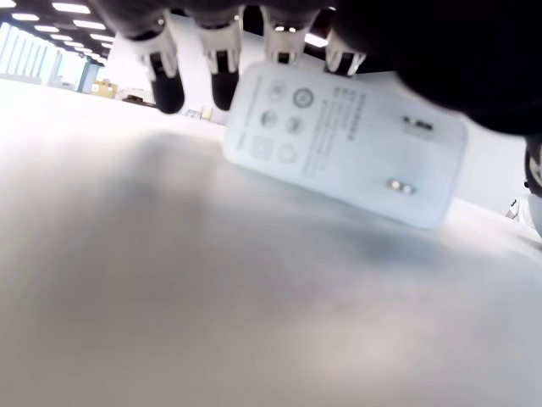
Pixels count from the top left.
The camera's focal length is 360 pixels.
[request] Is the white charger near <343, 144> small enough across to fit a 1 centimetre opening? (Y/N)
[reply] N
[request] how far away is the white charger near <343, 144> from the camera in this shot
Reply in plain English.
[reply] Looking through the camera, the white charger near <343, 144> is about 8.0 centimetres away.
